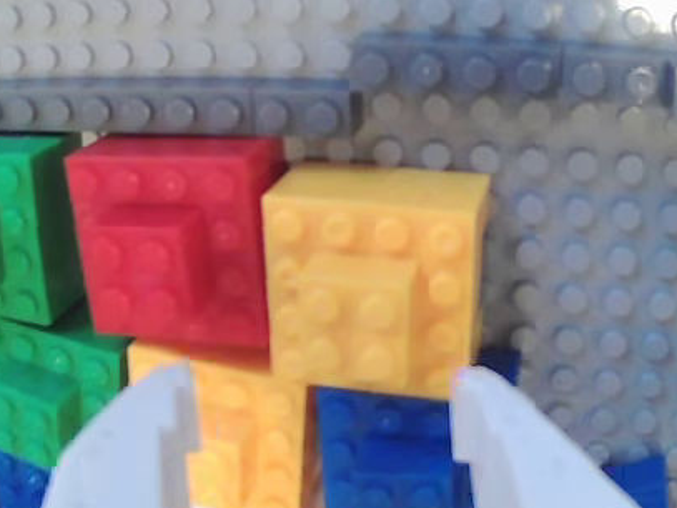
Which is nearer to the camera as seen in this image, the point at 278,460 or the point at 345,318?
the point at 345,318

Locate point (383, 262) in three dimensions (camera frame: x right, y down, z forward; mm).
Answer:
(7, 1, 137)

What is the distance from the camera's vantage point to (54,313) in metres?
0.165

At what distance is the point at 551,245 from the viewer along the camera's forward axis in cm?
15.5

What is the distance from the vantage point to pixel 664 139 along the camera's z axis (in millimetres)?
143

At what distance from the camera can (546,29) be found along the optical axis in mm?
141

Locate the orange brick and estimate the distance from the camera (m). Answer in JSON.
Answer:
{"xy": [373, 270], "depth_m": 0.135}

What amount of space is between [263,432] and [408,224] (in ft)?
0.160

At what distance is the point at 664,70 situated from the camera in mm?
129

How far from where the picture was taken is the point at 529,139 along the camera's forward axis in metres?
0.150

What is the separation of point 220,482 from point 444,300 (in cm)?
5.6

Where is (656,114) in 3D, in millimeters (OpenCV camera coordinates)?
(53, -23, 143)

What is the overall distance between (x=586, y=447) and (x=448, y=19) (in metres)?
0.084

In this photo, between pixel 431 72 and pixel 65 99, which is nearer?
pixel 431 72

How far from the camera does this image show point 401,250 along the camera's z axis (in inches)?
5.38

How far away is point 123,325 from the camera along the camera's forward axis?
152 millimetres

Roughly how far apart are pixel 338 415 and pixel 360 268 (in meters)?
0.030

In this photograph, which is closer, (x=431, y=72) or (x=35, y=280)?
(x=431, y=72)
